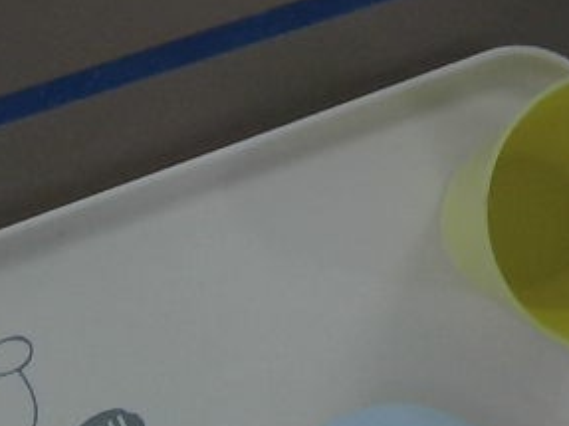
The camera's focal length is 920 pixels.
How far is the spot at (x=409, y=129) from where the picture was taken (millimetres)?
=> approx. 335 millimetres
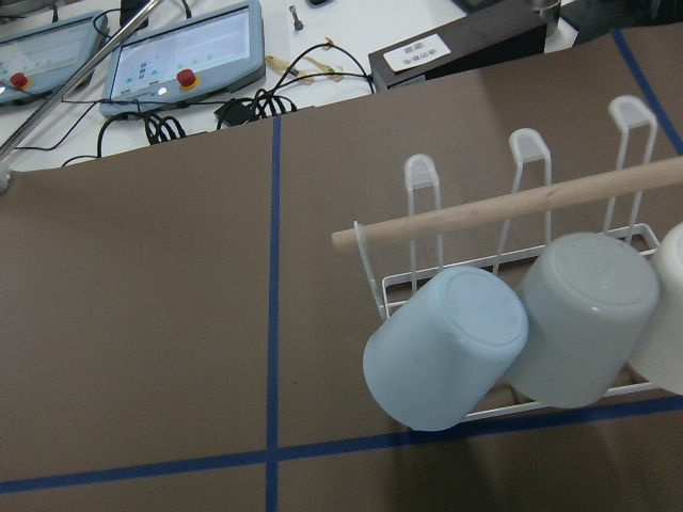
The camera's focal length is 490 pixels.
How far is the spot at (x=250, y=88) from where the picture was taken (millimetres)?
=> approx. 817 millimetres
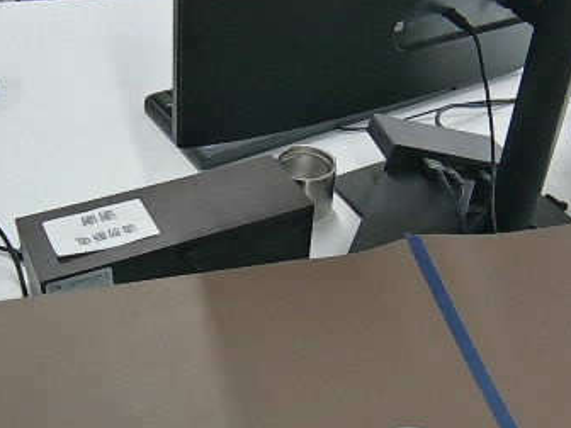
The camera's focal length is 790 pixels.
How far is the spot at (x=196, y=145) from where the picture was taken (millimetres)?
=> approx. 583 millimetres
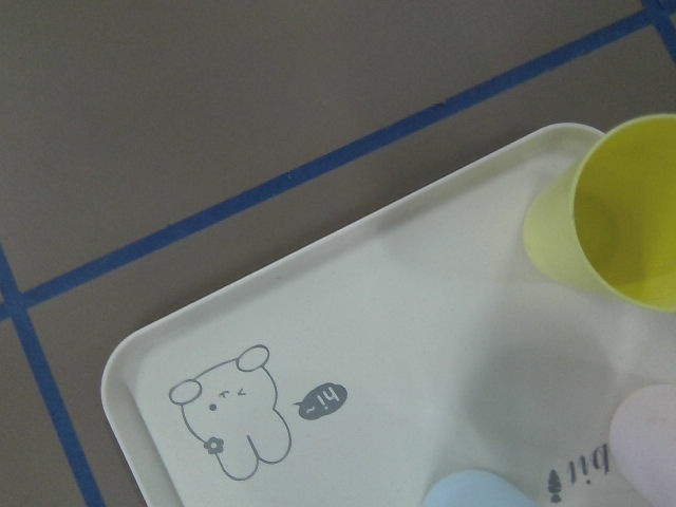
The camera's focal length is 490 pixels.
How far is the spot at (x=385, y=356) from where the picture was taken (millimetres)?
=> approx. 268 millimetres
